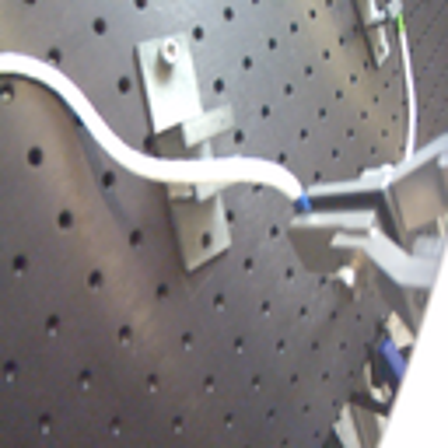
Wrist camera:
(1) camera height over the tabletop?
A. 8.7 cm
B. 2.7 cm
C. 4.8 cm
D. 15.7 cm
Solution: D
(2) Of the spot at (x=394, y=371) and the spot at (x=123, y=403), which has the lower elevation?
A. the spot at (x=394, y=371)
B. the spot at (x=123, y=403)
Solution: B
